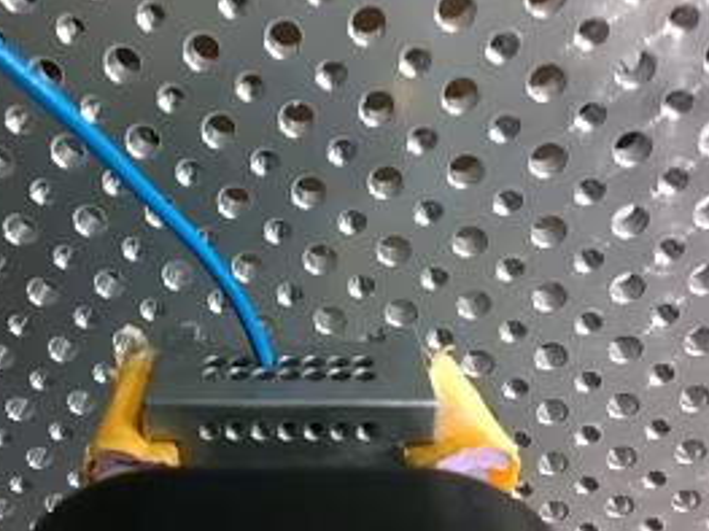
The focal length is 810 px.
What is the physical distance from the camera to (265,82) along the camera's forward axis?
0.199 meters

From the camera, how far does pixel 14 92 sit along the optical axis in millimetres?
198

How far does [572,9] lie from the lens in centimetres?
19.3

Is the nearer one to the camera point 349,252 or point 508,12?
point 508,12

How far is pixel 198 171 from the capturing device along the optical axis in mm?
213

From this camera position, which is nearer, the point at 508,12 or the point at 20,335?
the point at 508,12

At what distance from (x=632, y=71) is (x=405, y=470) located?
0.147m

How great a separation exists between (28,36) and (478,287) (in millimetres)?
133

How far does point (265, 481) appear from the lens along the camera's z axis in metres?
0.084

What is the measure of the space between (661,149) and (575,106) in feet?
0.082

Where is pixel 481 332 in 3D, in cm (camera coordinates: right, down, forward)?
(3.6, 1.9, 23.4)

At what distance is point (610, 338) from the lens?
0.236m

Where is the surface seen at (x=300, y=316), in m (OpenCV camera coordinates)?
(-0.015, 0.015, 0.231)

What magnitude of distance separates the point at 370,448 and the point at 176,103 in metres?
0.121

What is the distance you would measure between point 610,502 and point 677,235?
9.7 cm

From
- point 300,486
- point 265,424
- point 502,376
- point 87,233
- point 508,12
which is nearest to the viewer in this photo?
point 300,486

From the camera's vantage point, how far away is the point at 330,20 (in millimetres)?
192

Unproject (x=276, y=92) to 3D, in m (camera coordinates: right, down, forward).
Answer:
(-0.019, -0.043, 0.200)

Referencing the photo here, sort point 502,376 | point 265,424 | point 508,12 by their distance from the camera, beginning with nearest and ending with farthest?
1. point 265,424
2. point 508,12
3. point 502,376

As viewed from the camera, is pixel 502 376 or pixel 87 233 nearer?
pixel 87 233

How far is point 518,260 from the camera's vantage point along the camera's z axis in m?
0.226

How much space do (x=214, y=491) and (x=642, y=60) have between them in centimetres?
16.0

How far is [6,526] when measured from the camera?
269 millimetres
